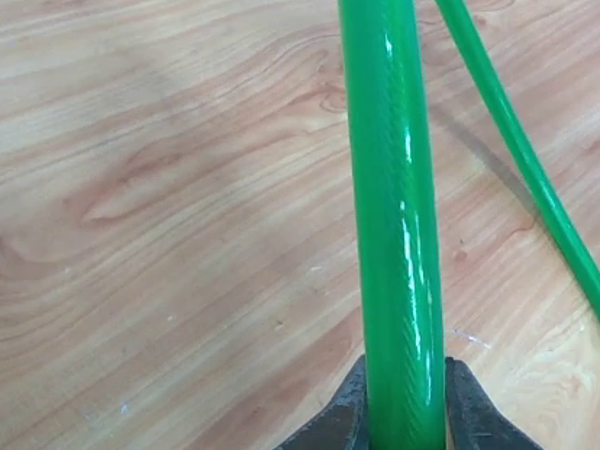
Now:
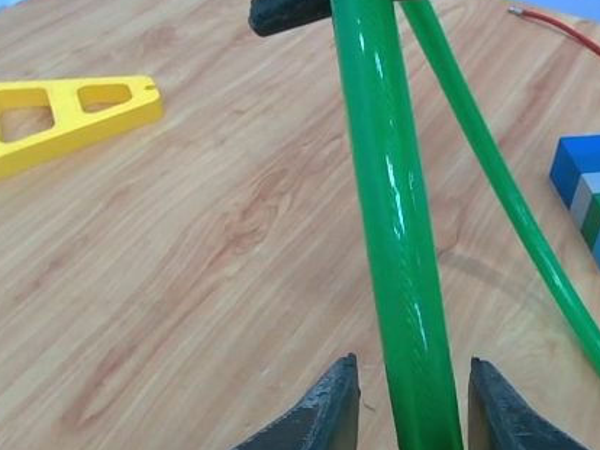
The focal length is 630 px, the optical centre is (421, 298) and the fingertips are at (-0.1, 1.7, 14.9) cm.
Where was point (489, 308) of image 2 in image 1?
[538, 316]
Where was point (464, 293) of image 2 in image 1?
[522, 288]
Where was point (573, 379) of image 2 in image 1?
[583, 428]
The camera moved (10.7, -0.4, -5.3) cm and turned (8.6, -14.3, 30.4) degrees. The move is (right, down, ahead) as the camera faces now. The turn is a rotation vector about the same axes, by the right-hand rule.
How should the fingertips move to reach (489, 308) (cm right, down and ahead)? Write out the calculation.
Same point in image 1: (538, 316)
Lens distortion: small
Without the rotation = (538, 316) rotated by (-8.6, 14.3, -30.4) degrees = (725, 302)
Parallax in x = 725 - 489 = 236 px
Pixels from centre = 725 - 421 = 304 px
Depth = (focal length * move right - pixels from centre * move ahead) / parallax = (630 * 10.7 - 304 * (-5.3)) / 236 = (6741 - (-1611.2)) / 236 = 8352.2 / 236 = 35.4 cm
Right of the camera = (x - centre x) * depth / focal length = (489 - 421) * 35.4 / 630 = 3.8 cm
Down from the camera = (y - centre y) * depth / focal length = (308 - 298) * 35.4 / 630 = 0.6 cm
Offset = (right, down, depth) - fingertips = (3.8, 0.6, 35.4) - (-0.1, 1.7, 14.9) = (3.9, -1.1, 20.5) cm
Would closing now pinch that exact spot? no
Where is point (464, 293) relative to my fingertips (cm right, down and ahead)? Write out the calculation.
Same point in image 1: (522, 288)
Lens distortion: small
Without the rotation = (522, 288) rotated by (-8.6, 14.3, -30.4) degrees = (691, 285)
Parallax in x = 691 - 464 = 227 px
Pixels from centre = 691 - 421 = 270 px
Depth = (focal length * move right - pixels from centre * move ahead) / parallax = (630 * 10.7 - 270 * (-5.3)) / 227 = (6741 - (-1431)) / 227 = 8172 / 227 = 36.0 cm
Right of the camera = (x - centre x) * depth / focal length = (464 - 421) * 36.0 / 630 = 2.5 cm
Down from the camera = (y - centre y) * depth / focal length = (293 - 298) * 36.0 / 630 = -0.3 cm
Offset = (right, down, depth) - fingertips = (2.5, -0.3, 36.0) - (-0.1, 1.7, 14.9) = (2.6, -2.0, 21.1) cm
Would closing now pinch that exact spot? no
